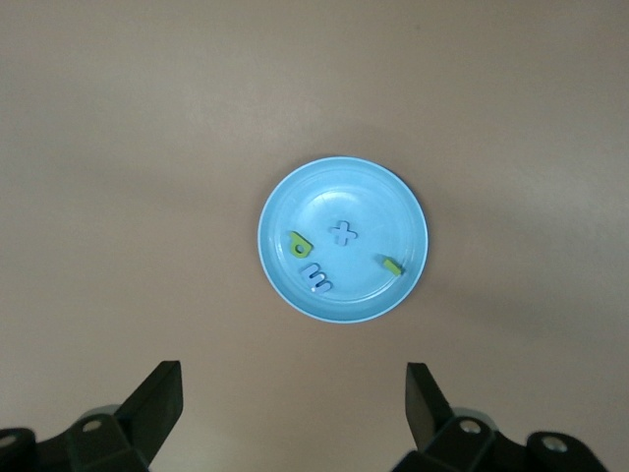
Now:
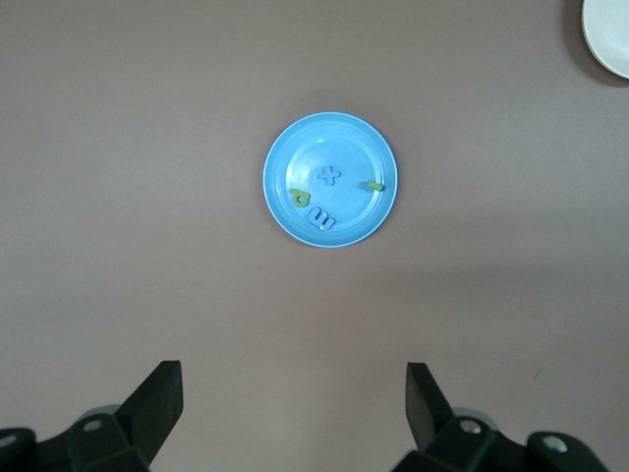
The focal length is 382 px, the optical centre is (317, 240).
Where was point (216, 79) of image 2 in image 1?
[246, 67]
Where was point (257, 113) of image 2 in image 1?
[282, 127]
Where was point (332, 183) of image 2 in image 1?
[344, 243]
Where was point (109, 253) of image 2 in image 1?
[66, 226]
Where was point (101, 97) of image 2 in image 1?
[102, 41]
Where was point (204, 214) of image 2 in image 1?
[184, 223]
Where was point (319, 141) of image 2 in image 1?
[345, 188]
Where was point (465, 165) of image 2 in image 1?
[510, 278]
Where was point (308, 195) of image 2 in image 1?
[310, 246]
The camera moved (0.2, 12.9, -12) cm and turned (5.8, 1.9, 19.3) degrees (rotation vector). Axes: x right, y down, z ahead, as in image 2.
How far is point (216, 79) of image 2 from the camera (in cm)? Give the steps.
Match in image 1: (246, 67)
Lens distortion: small
Without the rotation = (246, 67) rotated by (-5.8, -1.9, -19.3) degrees = (190, 144)
Disparity in y = 144 - 79 = 65 px
Pixels from centre = 144 - 240 = -96 px
Depth = (focal length * move down - pixels from centre * move ahead) / disparity = (382 * 12.9 - (-96) * (-12)) / 65 = (4927.8 - 1152) / 65 = 3775.8 / 65 = 58.1 cm
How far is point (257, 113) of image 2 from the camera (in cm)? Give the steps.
Match in image 1: (282, 127)
Lens distortion: small
Without the rotation = (282, 127) rotated by (-5.8, -1.9, -19.3) degrees = (242, 186)
Disparity in y = 186 - 113 = 73 px
Pixels from centre = 186 - 240 = -54 px
Depth = (focal length * move down - pixels from centre * move ahead) / disparity = (382 * 12.9 - (-54) * (-12)) / 73 = (4927.8 - 648) / 73 = 4279.8 / 73 = 58.6 cm
